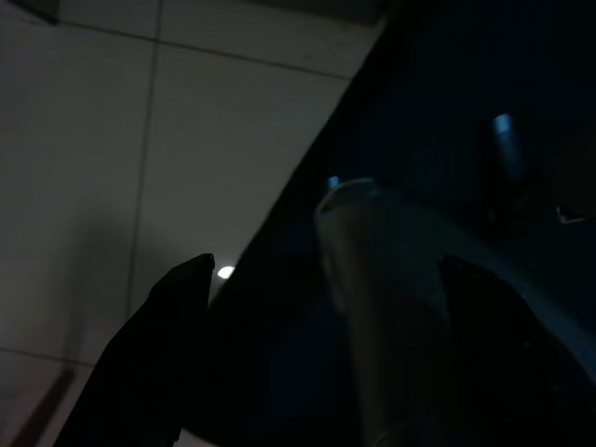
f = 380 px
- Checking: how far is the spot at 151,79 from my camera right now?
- 60.8 cm
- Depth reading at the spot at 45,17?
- 59.0 cm
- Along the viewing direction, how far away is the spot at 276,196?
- 63.0 cm
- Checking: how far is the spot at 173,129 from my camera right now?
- 62.1 cm
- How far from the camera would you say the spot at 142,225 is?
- 66.2 cm
